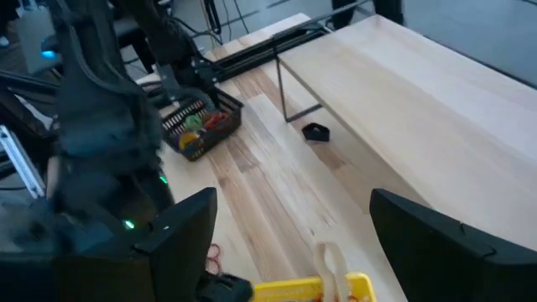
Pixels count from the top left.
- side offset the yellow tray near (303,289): Right 2.9cm.
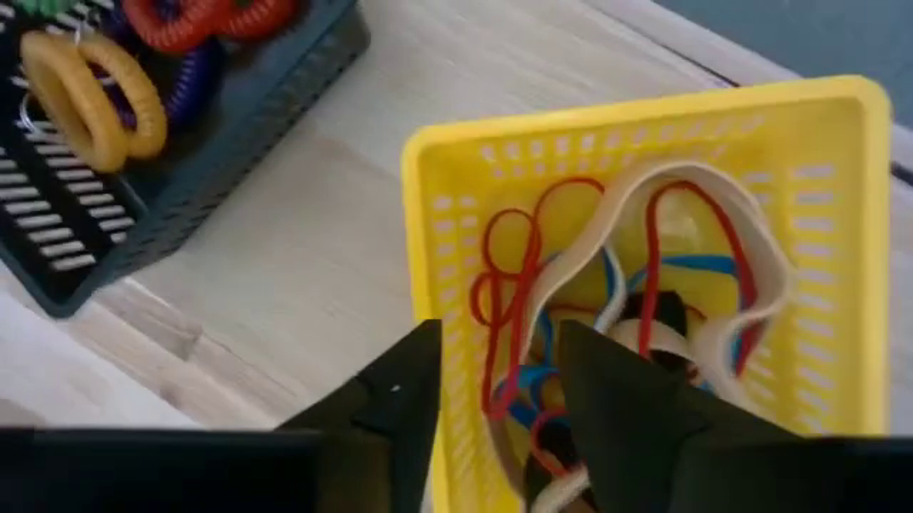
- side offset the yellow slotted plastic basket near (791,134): Right 8.7cm.
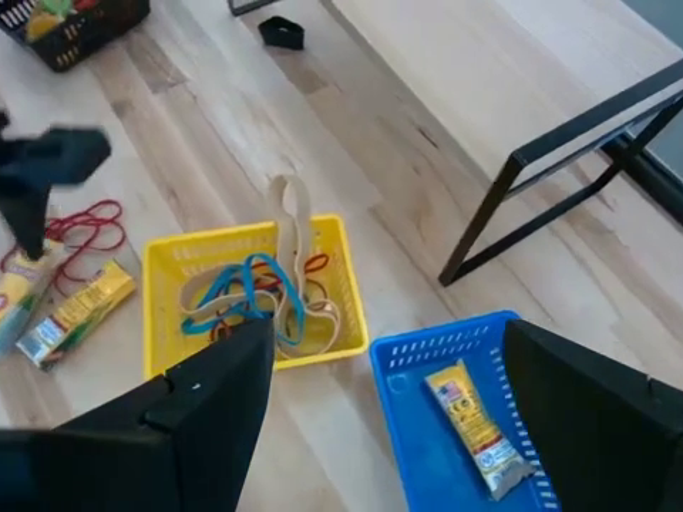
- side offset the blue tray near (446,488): Right 6.1cm.
